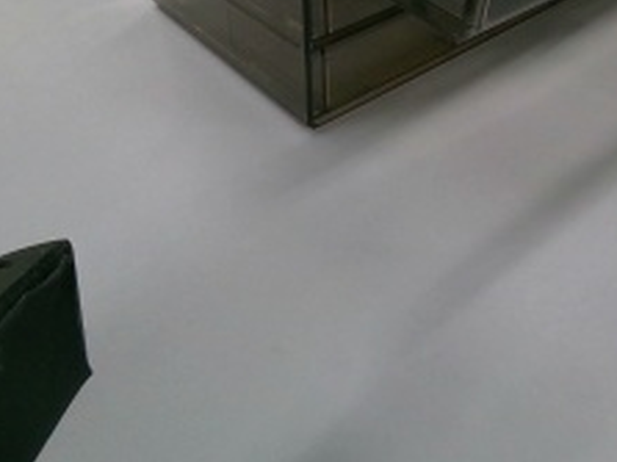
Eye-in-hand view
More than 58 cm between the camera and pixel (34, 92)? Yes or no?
No.
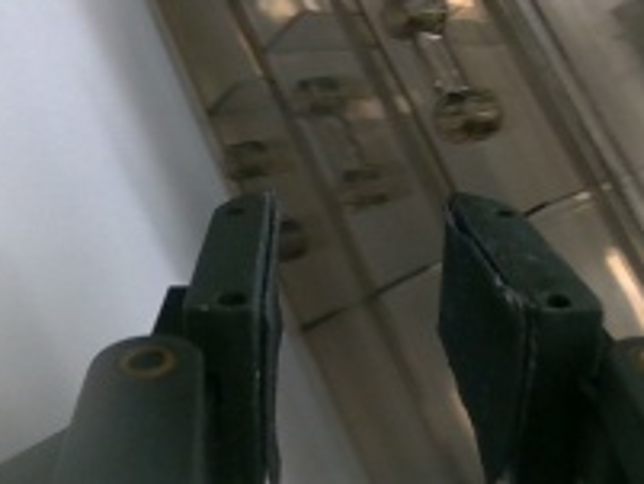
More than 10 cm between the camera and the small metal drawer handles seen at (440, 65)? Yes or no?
Yes.
